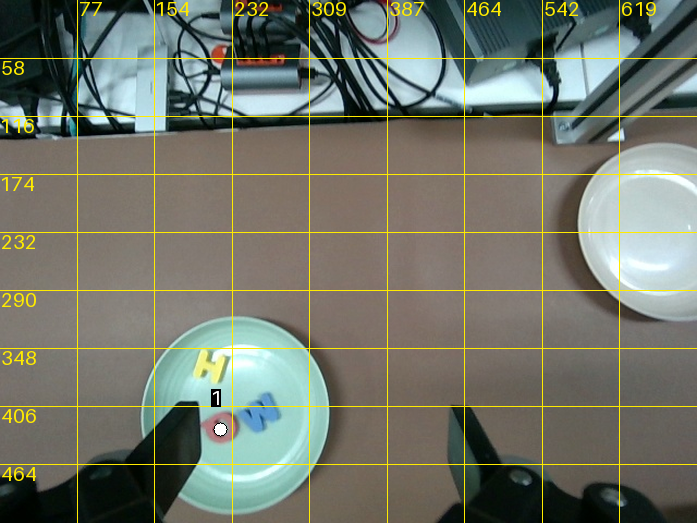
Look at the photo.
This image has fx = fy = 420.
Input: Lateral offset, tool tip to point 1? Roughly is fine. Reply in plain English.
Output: That's 134 millimetres to the left.
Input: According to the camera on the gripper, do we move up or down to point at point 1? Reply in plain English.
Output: The gripper should go down.
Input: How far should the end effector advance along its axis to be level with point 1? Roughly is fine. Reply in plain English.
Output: Estimated 283 millimetres.
